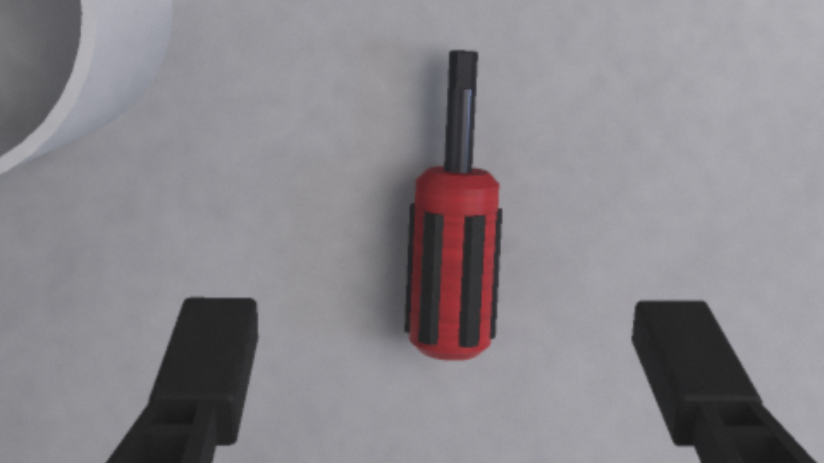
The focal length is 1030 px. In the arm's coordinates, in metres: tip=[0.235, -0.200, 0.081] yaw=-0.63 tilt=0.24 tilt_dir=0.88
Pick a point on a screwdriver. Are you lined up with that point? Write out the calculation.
Screwdriver: pixel (455, 236)
Spot straight below the gripper: (408, 169)
Offset right in the image ≈ 0.011 m
Offset up in the image ≈ -0.014 m
Image right, in the arm's axes = (cos(yaw), sin(yaw)) = (cos(-0.63), sin(-0.63)) = (0.808, -0.589)
Image up, in the arm's axes = (-sin(yaw), cos(yaw)) = (0.589, 0.808)
Move = offset right × image right + offset up × image up = 0.011 × (0.808, -0.589) + (-0.014) × (0.589, 0.808) = (0.001, -0.018) m
New position = tip + move = (0.235, -0.200) + (0.001, -0.018) = (0.236, -0.218) m
Distance to move = √(0.001² + (-0.018)²) = 0.018 m
Lined up (within 0.02 m)? 0.018 < 0.02, so yes
